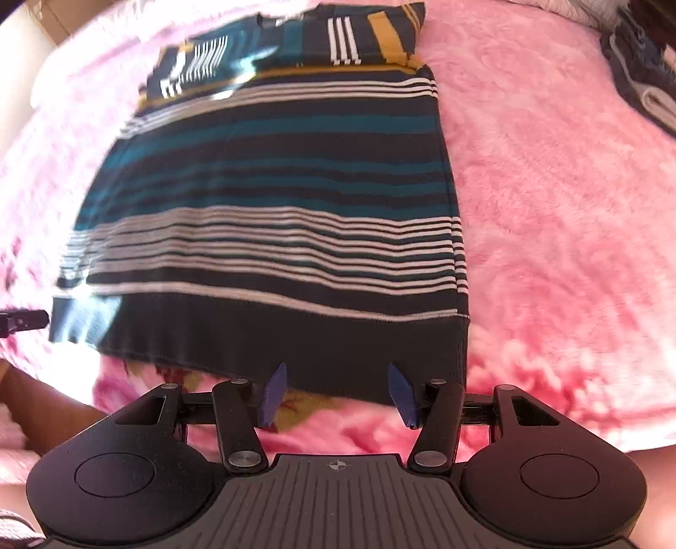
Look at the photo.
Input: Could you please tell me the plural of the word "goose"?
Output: The plural is "geese".
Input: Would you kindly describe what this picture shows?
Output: A dark striped garment is laid out with its top part folded over on a fluffy pink blanket, with a black two-fingered gripper in the foreground.
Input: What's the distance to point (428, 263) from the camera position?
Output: ~0.224 m.
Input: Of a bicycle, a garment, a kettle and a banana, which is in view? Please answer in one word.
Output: Garment
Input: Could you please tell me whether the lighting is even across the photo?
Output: No, the upper left side is noticeably brighter and looks washed out.
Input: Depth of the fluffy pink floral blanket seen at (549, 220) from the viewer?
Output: ~0.230 m.
